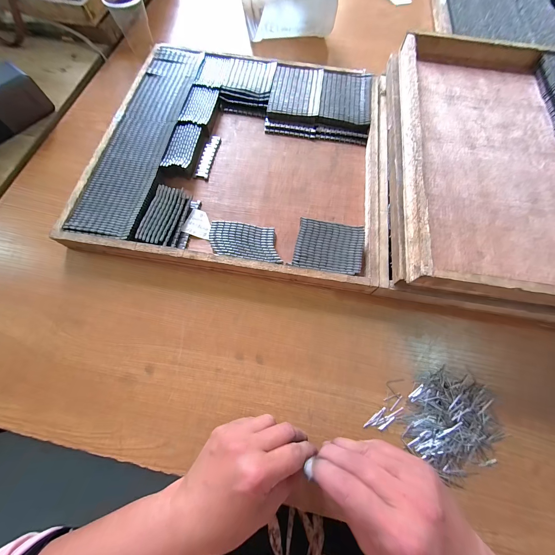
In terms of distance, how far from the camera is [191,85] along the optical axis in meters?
0.389

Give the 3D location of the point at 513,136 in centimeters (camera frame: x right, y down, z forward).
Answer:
(31.3, -18.6, 31.6)

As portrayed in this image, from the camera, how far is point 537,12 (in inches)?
19.95

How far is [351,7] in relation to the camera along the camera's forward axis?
547 mm

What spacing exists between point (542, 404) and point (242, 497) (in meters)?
0.332

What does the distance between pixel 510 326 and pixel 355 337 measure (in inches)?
7.62

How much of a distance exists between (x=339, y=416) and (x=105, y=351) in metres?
0.272

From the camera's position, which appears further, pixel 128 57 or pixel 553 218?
pixel 128 57

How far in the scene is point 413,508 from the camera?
148 mm

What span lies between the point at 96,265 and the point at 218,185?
0.629ft

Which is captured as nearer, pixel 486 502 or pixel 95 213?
pixel 486 502

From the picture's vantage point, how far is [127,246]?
0.287 m

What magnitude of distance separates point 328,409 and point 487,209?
28.9 cm

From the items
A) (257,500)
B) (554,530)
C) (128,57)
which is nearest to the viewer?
(257,500)

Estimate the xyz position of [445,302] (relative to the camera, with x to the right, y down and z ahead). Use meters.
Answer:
(0.202, 0.030, 0.286)

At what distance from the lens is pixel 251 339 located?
28.2 cm

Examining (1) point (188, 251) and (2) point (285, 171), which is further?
(2) point (285, 171)

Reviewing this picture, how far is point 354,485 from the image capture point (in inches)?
6.32

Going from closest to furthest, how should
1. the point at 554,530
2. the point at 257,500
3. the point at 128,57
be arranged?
the point at 257,500
the point at 554,530
the point at 128,57

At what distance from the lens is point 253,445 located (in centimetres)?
18.6

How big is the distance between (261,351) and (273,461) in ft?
0.371

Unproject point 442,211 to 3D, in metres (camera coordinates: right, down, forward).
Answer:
(0.188, -0.076, 0.272)

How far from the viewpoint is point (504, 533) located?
226mm
